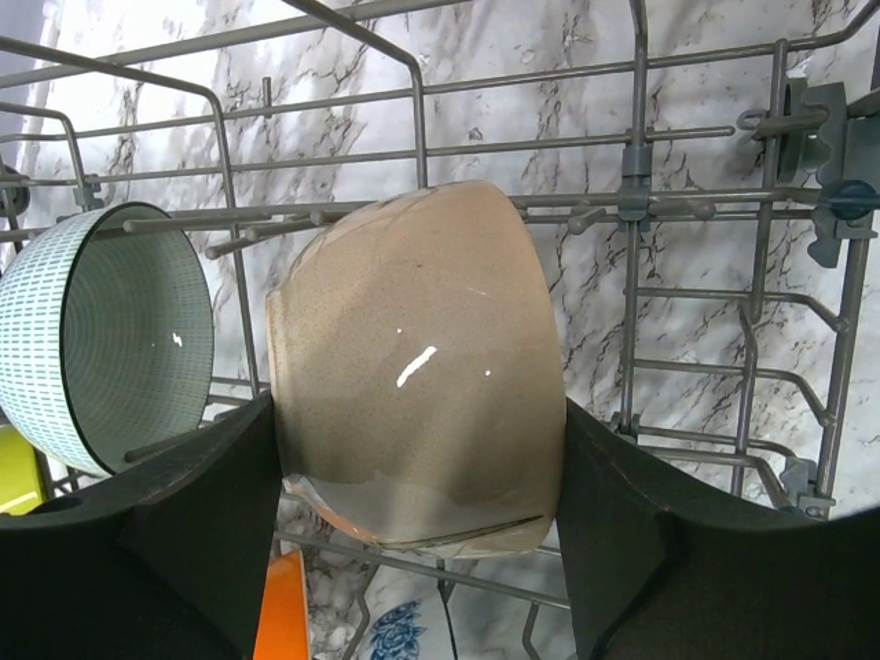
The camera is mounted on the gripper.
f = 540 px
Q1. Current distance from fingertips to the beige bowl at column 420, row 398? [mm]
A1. 27 millimeters.

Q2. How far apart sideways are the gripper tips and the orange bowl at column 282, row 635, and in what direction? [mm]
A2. Left: 67 millimeters.

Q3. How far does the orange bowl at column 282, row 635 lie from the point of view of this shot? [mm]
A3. 242 millimeters.

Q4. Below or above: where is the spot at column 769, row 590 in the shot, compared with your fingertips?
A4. Below.

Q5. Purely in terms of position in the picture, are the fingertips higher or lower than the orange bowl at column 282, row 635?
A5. Higher.

